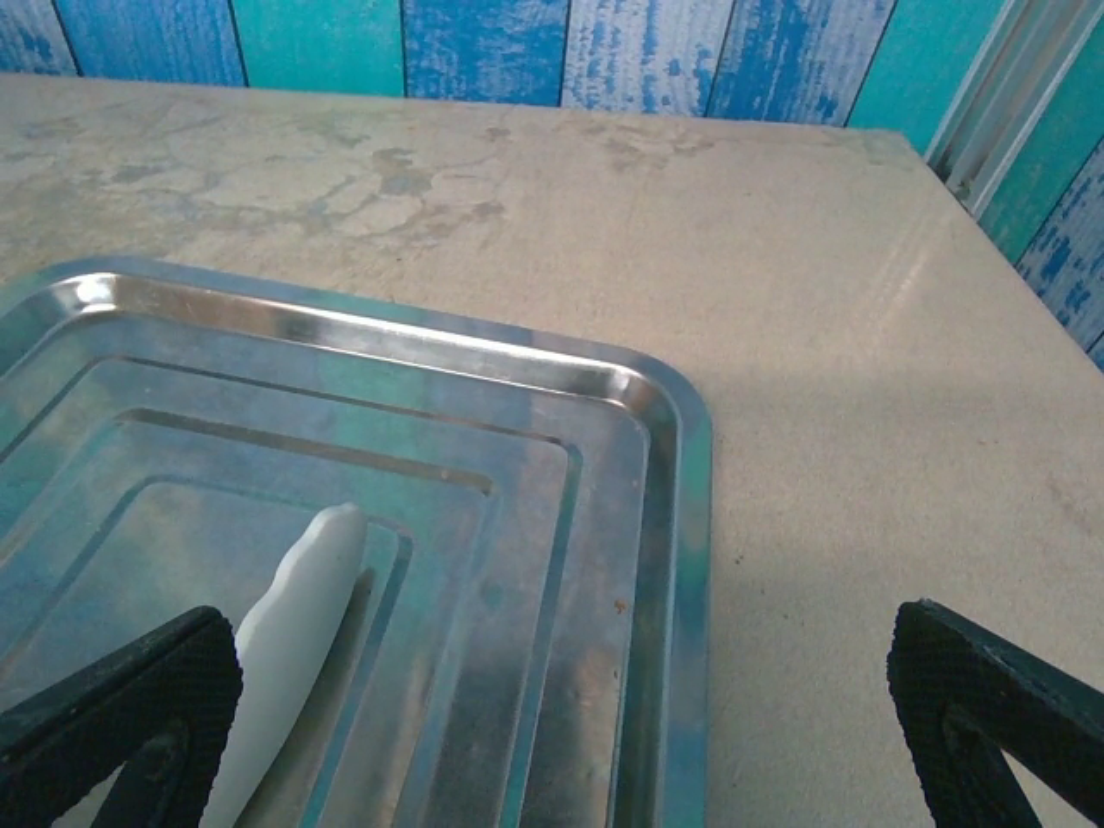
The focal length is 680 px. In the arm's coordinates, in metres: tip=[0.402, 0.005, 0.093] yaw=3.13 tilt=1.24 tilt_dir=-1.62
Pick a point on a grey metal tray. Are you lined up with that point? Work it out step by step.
Grey metal tray: at (511, 680)
Going straight down, the gripper lands at: (523, 799)
Error right in the image: about -0.004 m
Error up in the image: about 0.028 m
Image right, in the arm's axes = (cos(yaw), sin(yaw)) = (cos(3.13), sin(3.13)) = (-1.000, 0.012)
Image up, in the arm's axes = (-sin(yaw), cos(yaw)) = (-0.012, -1.000)
Move = error right * image right + error up * image up = -0.004 * (-1.000, 0.012) + 0.028 * (-0.012, -1.000) = (0.004, -0.028) m
Goal = tip + move = (0.402, 0.005) + (0.004, -0.028) = (0.406, -0.023) m
Distance to move = sqrt(0.004^2 + (-0.028)^2) = 0.028 m
Lined up (within 0.02 m)? 0.028 >= 0.02, so no
